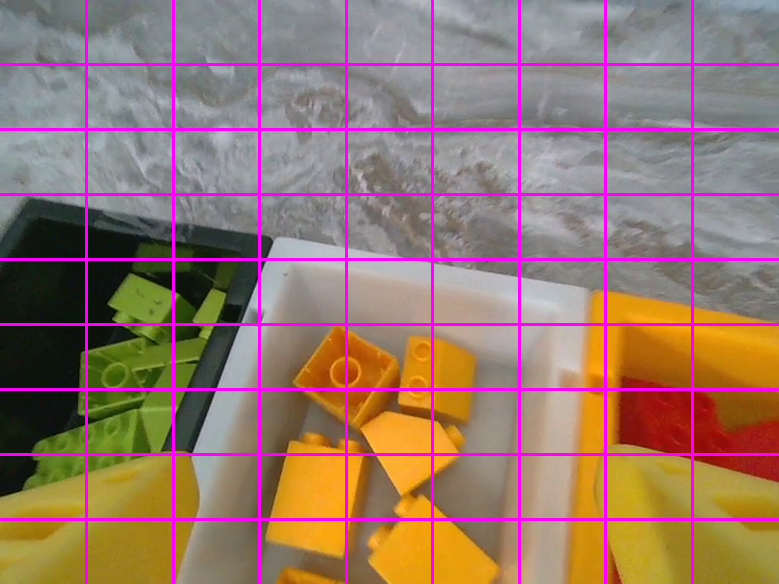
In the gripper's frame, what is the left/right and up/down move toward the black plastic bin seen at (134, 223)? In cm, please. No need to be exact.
11 centimetres to the left, 1 centimetre up
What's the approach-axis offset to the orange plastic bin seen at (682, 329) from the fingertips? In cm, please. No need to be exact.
~7 centimetres
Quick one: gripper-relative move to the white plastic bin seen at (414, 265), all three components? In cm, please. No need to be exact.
1 centimetre to the right, 0 centimetres up, 10 centimetres forward
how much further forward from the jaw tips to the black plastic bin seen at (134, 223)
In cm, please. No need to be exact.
~12 centimetres
